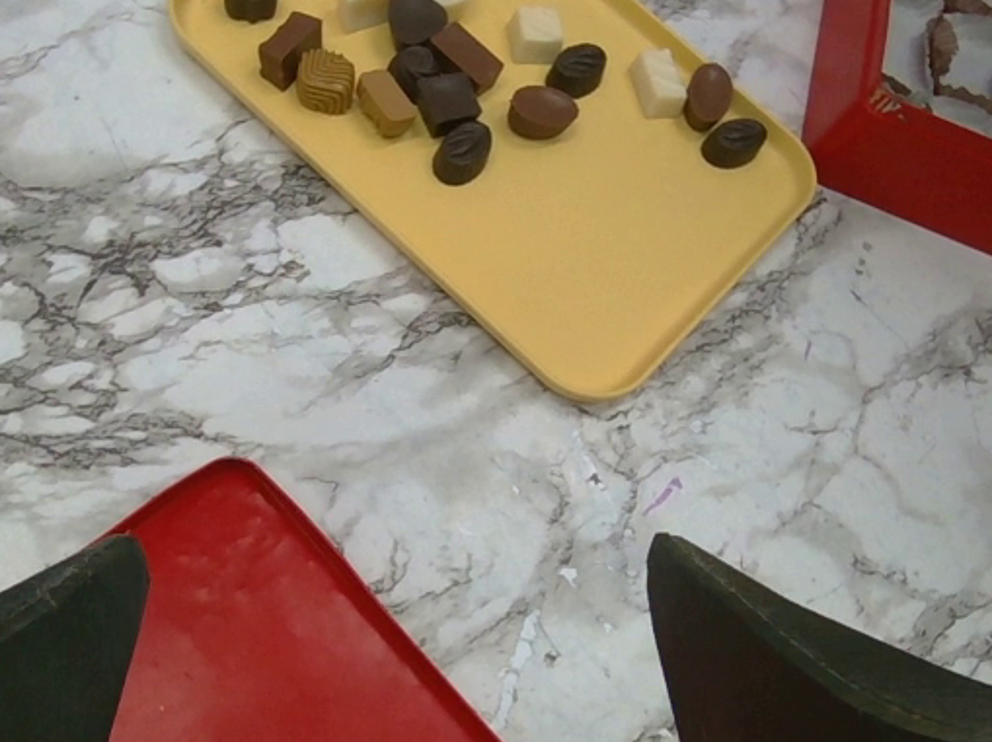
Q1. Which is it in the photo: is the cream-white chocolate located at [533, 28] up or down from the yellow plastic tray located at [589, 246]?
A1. up

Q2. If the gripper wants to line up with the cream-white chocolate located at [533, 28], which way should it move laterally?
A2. right

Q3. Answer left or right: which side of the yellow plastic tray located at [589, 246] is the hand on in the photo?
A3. left

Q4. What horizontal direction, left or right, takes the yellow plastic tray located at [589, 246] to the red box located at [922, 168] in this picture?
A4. right

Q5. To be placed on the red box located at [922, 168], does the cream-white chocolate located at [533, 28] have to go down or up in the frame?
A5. down

